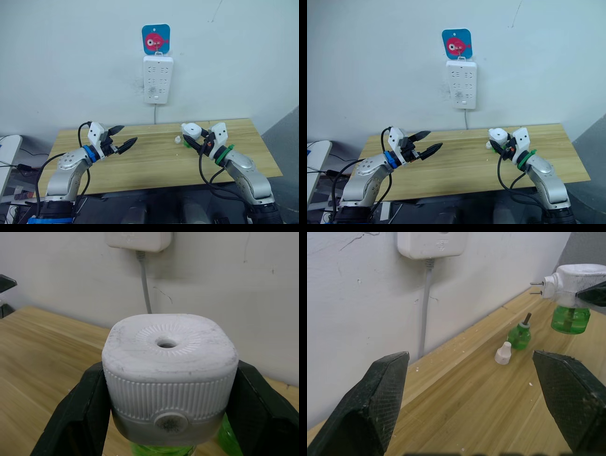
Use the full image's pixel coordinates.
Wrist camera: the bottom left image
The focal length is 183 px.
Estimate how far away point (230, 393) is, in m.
0.076
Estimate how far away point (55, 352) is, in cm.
37.1
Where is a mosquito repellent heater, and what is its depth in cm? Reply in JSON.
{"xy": [168, 376], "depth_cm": 6.1}
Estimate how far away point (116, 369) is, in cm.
6.5
